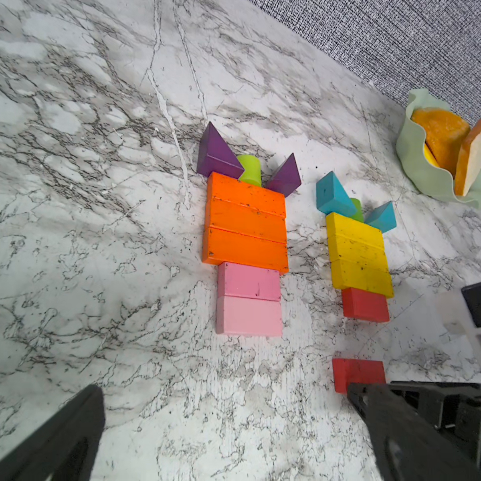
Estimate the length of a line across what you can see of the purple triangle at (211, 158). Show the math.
Actual span: about 3.9 cm
Edges: (196, 170), (228, 146)
Span in the image = sqrt((228 - 196)^2 + (170 - 146)^2) = 40 px
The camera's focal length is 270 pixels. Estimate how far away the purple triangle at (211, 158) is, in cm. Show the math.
Depth = focal length * actual span / span in the image = 270 * 3.9 / 40 = 26.3 cm
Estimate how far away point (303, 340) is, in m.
0.269
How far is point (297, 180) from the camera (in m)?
0.297
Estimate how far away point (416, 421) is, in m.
0.067
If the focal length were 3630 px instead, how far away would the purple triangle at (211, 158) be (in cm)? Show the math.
Depth = focal length * actual span / span in the image = 3630 * 3.9 / 40 = 353.9 cm
